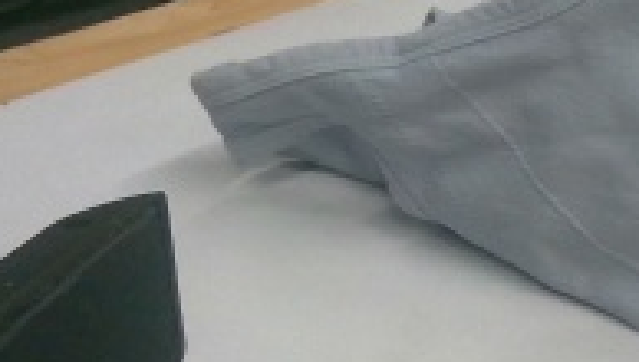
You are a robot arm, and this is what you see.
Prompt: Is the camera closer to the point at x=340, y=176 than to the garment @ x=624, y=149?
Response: no

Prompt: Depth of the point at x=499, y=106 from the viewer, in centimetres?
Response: 28.1cm

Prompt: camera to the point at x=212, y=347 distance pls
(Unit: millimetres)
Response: 277mm

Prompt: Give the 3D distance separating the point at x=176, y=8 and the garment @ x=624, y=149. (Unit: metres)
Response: 0.377m

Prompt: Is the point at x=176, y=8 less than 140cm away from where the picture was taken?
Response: yes

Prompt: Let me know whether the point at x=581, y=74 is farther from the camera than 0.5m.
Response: no

